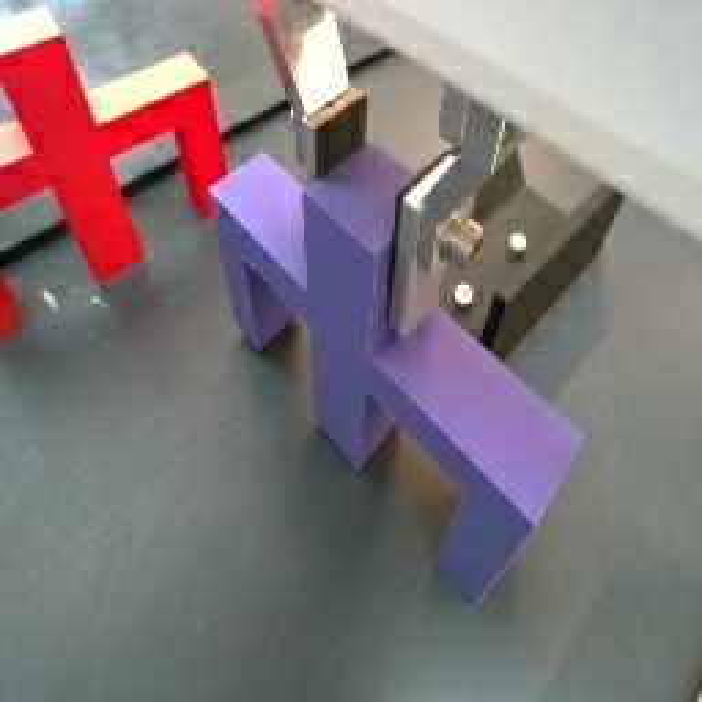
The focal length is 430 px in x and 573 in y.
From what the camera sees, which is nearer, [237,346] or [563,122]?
[563,122]

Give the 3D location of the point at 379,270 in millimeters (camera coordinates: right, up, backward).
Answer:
(11, 19, -130)

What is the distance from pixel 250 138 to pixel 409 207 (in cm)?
24.9

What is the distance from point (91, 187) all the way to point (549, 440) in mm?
238

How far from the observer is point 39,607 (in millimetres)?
171

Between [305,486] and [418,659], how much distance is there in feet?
0.230

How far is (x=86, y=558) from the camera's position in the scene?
18.1 cm

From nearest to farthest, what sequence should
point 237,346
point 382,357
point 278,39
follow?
point 278,39, point 382,357, point 237,346

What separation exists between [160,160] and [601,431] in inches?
11.88

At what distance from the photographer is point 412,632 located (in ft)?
0.547

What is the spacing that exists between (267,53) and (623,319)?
28.6cm

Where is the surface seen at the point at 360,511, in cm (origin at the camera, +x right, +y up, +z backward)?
(0.8, -5.2, -19.0)

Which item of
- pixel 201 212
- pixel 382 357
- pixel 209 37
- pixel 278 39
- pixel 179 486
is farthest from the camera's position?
pixel 209 37

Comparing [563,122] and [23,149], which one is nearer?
[563,122]

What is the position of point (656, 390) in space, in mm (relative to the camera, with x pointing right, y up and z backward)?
(162, -14, -219)

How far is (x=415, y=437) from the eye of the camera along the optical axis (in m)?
0.154

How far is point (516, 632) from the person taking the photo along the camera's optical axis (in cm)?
16.6

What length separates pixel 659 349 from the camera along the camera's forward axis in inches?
9.12

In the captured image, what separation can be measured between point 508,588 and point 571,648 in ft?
0.087

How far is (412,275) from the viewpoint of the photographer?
129 millimetres

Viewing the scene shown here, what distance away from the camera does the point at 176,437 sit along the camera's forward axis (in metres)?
0.208

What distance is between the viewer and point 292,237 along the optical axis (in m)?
0.180

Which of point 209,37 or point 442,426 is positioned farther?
point 209,37
